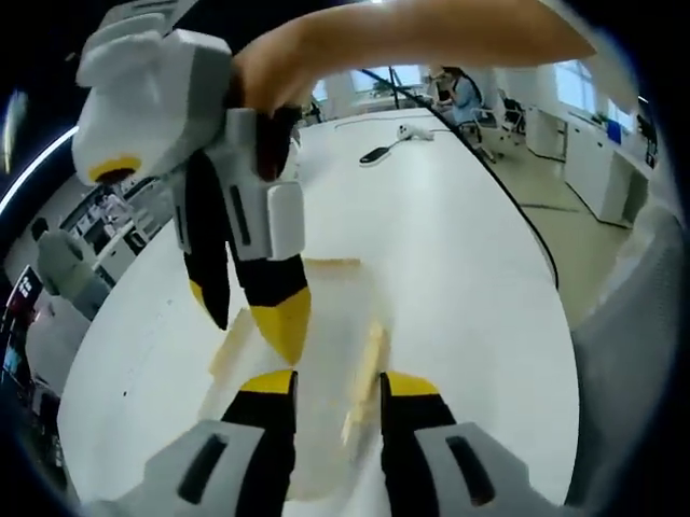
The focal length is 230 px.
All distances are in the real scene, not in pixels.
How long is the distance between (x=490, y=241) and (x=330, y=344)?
9.23 inches

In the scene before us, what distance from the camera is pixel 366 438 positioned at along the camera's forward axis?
14.2 centimetres

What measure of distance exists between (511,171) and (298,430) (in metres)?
2.912

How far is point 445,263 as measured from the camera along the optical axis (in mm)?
249

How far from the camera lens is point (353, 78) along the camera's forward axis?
3402mm

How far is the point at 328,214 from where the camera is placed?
395mm

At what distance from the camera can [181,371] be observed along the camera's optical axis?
0.748ft

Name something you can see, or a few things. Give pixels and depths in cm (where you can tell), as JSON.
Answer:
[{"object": "container", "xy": [322, 357], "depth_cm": 20.7}, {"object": "black cable", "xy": [502, 186]}, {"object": "dark handset", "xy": [374, 156], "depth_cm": 54.9}]

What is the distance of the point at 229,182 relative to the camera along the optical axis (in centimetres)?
8.7

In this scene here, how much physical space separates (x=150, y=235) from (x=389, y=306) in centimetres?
272.6

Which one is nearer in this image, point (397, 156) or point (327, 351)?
point (327, 351)

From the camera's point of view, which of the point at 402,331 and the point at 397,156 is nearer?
the point at 402,331

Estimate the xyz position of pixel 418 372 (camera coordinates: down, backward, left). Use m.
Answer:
(0.090, -0.172, -0.066)

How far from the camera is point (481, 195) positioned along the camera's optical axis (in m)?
0.328

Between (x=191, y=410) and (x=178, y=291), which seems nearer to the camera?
(x=191, y=410)

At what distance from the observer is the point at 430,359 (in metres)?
0.177

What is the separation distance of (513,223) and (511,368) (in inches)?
8.73

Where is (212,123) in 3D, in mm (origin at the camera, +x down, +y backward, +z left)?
(-56, -65, 50)
